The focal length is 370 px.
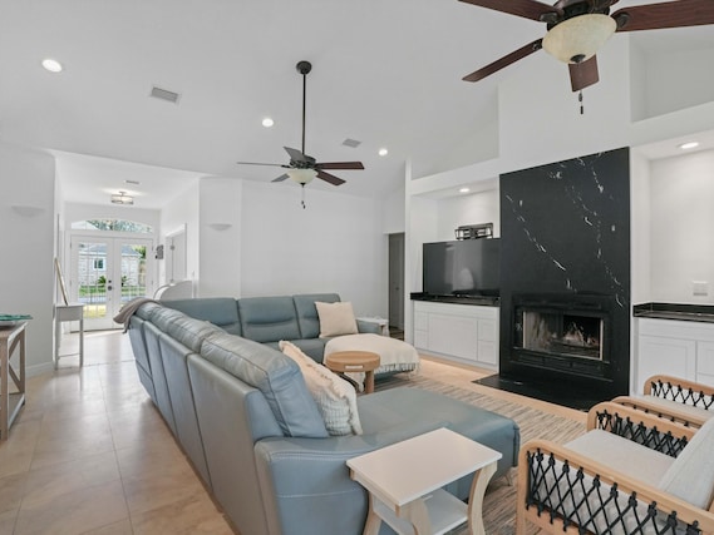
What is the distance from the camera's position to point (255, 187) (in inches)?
246

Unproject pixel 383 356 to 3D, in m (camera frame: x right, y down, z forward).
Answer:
(0.30, 0.99, 4.13)

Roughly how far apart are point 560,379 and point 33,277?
21.0 feet

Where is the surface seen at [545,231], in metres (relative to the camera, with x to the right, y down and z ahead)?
(2.22, -0.43, 4.30)

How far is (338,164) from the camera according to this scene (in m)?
3.94

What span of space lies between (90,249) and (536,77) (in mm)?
8940

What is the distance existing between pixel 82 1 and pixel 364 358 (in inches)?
152

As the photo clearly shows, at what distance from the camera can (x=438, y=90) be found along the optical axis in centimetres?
486

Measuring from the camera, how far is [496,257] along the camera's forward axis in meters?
5.18

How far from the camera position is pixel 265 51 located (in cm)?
390

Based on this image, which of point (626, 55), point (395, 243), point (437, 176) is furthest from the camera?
point (395, 243)

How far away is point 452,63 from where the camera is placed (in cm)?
441

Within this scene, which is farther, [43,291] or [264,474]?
[43,291]

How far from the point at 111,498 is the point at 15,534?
0.41 m

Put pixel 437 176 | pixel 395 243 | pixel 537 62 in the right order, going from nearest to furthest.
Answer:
pixel 537 62
pixel 437 176
pixel 395 243

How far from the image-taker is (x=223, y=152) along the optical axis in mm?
5404

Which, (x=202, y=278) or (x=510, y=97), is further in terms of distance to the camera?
(x=202, y=278)

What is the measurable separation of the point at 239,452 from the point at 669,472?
1611 mm

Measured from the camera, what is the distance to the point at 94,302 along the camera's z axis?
8.28 m

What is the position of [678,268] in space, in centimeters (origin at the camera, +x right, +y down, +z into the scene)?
(334, 1, 373)

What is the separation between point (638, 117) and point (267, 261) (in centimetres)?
532

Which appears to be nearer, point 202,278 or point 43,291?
point 43,291

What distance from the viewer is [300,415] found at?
1.49 metres
